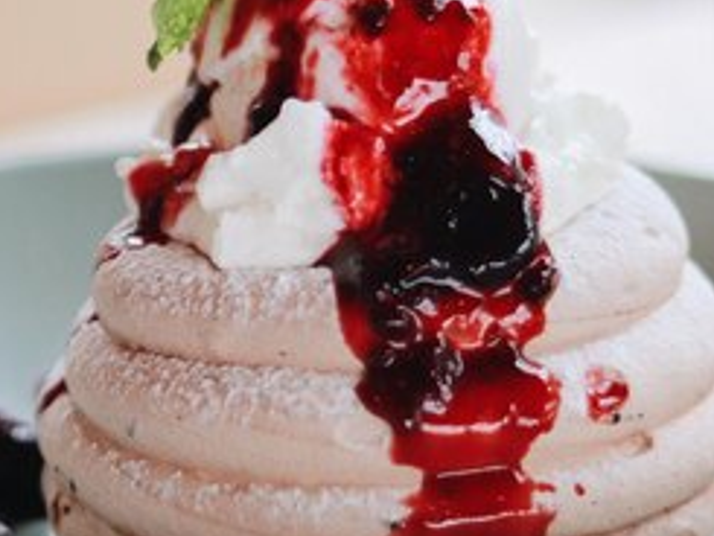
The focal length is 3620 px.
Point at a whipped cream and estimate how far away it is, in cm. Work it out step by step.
Position in the image: (292, 147)
Opposite edges: (123, 164), (613, 106)
Span in the image = √((613 − 123)² + (164 − 106)²) = 493 px
True span ≈ 6.5 cm
Distance from the camera = focal length × true span / span in the image = 3620 × 6.5 / 493 = 47.7 cm
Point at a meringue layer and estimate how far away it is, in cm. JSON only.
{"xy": [313, 476], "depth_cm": 45.3}
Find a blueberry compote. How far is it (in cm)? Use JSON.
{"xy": [415, 249], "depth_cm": 46.5}
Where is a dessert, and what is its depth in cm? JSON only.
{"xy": [383, 295], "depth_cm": 46.0}
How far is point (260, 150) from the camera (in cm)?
47.3
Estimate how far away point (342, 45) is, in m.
0.475
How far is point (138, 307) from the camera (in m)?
0.474
